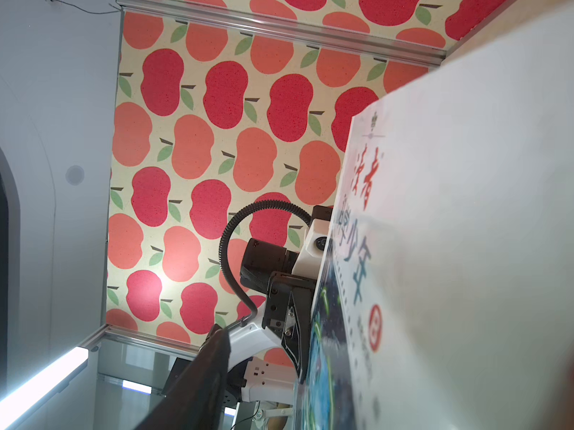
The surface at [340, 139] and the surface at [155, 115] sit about 59.0 cm from each other.
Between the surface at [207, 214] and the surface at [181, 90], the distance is 37.0 cm.
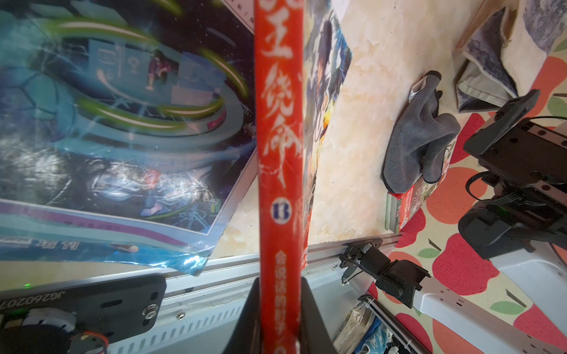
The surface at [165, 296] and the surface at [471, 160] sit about 88.4 cm from each other.
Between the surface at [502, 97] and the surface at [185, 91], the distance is 59.7 cm.
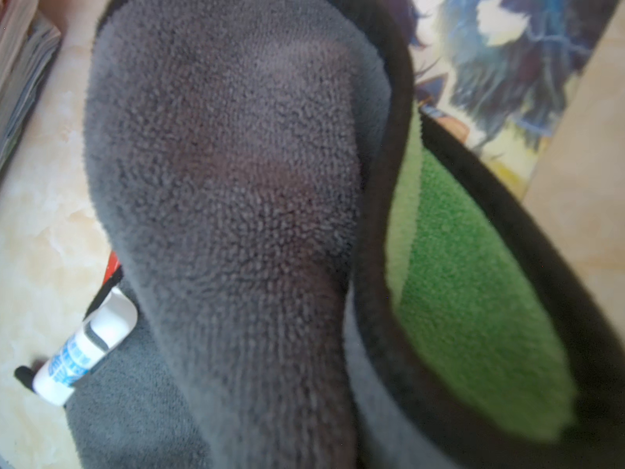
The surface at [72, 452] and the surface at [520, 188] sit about 26.4 cm from each other.
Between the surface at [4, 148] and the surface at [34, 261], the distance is 6.8 cm.
